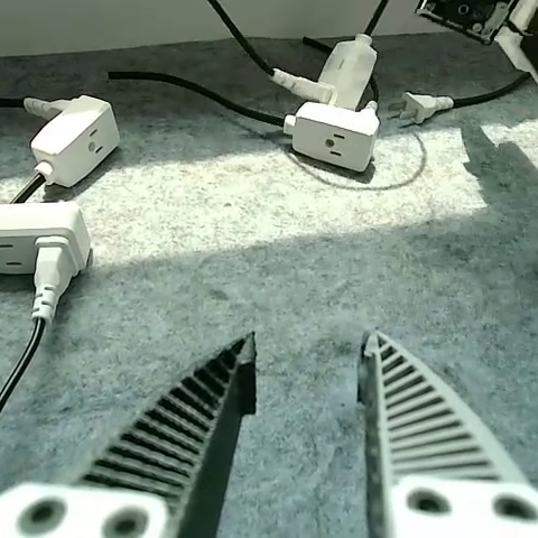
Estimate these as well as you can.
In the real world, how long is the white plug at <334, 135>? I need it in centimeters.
It's 5.1 cm long.
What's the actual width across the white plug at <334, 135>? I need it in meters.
I'd put it at 0.034 m.
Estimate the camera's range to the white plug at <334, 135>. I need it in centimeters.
Looks like 30.4 cm.
